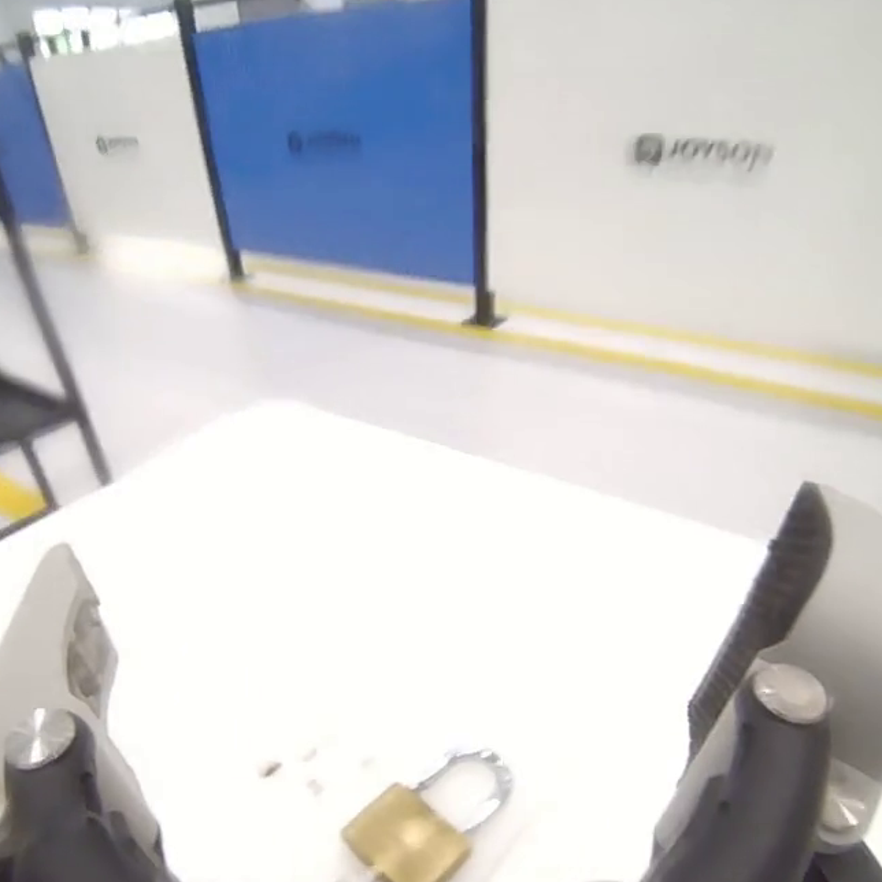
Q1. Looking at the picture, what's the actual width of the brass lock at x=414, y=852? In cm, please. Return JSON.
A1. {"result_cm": 4.0}

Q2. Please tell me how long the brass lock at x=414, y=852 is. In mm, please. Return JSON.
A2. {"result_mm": 78}

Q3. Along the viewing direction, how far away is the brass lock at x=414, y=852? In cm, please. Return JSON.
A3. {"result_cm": 27.1}

